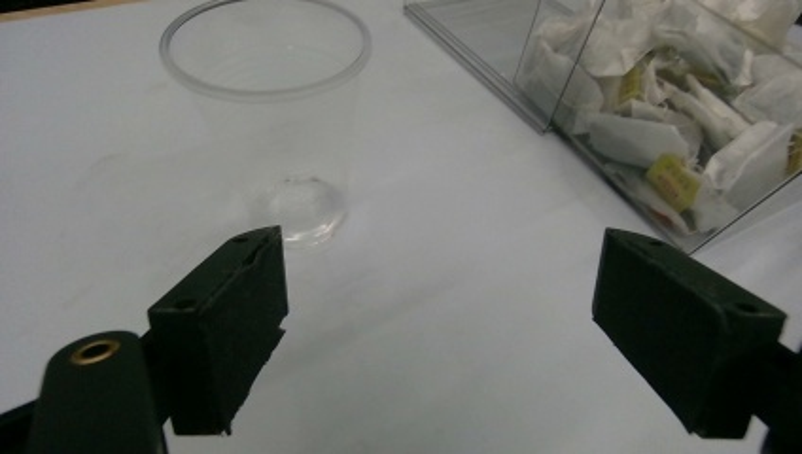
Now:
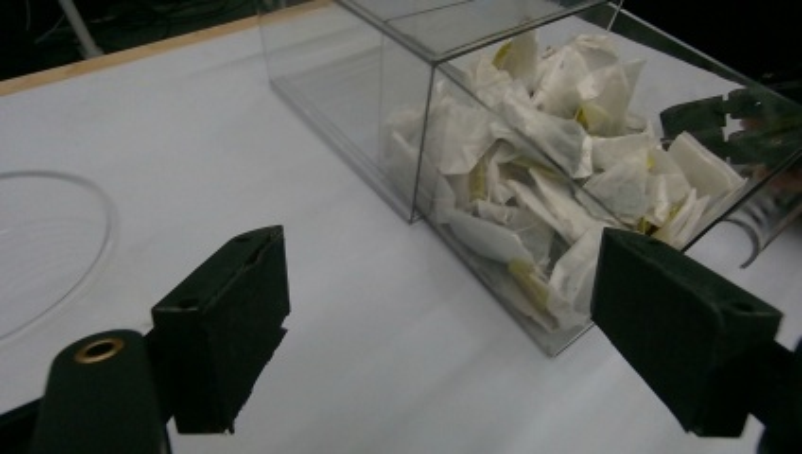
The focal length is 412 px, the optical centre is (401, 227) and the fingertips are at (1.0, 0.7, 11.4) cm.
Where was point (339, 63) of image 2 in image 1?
out of view
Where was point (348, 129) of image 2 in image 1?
[484, 52]
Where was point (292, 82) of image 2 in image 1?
[427, 9]
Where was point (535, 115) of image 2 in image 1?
[704, 18]
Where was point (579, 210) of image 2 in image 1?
[735, 115]
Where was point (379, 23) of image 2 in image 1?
out of view
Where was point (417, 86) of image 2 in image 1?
out of view
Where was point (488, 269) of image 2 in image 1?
[625, 174]
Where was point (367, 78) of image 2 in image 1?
out of view
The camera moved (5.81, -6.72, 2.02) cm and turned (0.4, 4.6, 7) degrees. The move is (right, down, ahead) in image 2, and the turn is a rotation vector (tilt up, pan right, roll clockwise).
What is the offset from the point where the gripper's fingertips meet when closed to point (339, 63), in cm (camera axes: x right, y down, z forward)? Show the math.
Match in image 1: out of view, so can't triangulate
Depth by eye ≈ 23.7 cm
Right of the camera = (x - centre x) × depth / focal length = (339 - 401) × 23.7 / 412 = -3.6 cm
Down from the camera = (y - centre y) × depth / focal length = (63 - 227) × 23.7 / 412 = -9.4 cm
Offset = (right, down, depth) - fingertips = (-3.6, -9.4, 23.7) - (1.0, 0.7, 11.4) = (-4.6, -10.1, 12.3) cm
Between the fingers? no
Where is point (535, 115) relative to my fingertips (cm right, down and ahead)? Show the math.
Match in image 1: (704, 18)
Lens distortion: small
Corrected for the turn = (704, 18) rotated by (-0.4, -4.6, -7) degrees = (629, 1)
Disparity in y = 1 - 115 = -114 px
Pixels from centre = 1 - 227 = -226 px
Depth = (focal length × move down - pixels from centre × move ahead) / disparity = (412 × (-6.72) - (-226) × 2.02) / (-114) = (-2768.64 - (-456.52)) / (-114) = -2312.12 / (-114) = 20.3 cm
Right of the camera = (x - centre x) × depth / focal length = (535 - 401) × 20.3 / 412 = 6.6 cm
Down from the camera = (y - centre y) × depth / focal length = (115 - 227) × 20.3 / 412 = -5.5 cm
Offset = (right, down, depth) - fingertips = (6.6, -5.5, 20.3) - (1.0, 0.7, 11.4) = (5.6, -6.2, 8.9) cm
Between the fingers? no
